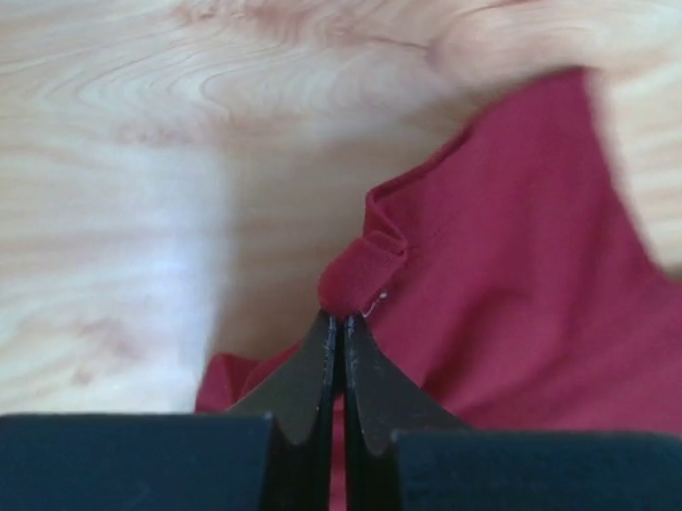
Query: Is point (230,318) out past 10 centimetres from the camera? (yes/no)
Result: yes
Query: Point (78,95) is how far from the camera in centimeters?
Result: 17.2 centimetres from the camera.
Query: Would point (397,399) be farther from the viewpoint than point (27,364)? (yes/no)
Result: no
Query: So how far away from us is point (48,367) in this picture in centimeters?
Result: 19.5 centimetres or so.
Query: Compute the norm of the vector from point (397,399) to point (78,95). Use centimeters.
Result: Somewhere around 15.1 centimetres.
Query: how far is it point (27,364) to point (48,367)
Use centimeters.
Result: About 0.7 centimetres, straight-line.
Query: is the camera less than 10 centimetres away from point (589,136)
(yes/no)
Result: no
